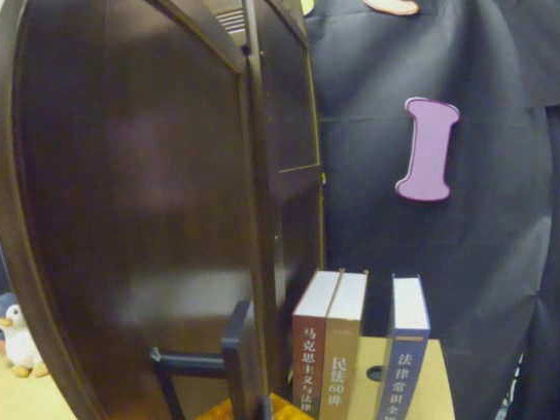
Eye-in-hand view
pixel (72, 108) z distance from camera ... 4 inches.
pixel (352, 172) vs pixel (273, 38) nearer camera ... Pixel (273, 38).
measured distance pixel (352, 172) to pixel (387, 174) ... 4 inches.
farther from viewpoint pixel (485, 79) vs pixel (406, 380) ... Pixel (485, 79).
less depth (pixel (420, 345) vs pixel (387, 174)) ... Pixel (420, 345).
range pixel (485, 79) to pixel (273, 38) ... 27 inches.
